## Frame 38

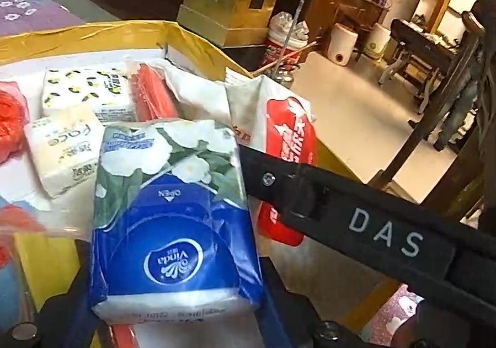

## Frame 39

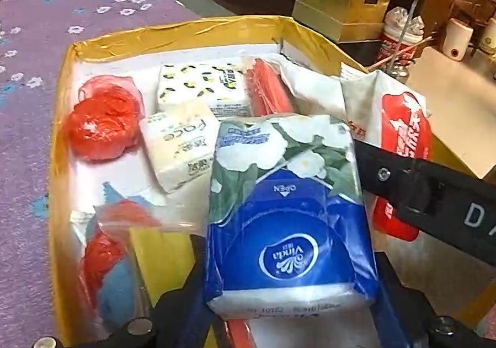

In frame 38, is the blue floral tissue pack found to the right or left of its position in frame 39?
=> Left.
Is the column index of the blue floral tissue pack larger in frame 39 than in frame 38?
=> Yes.
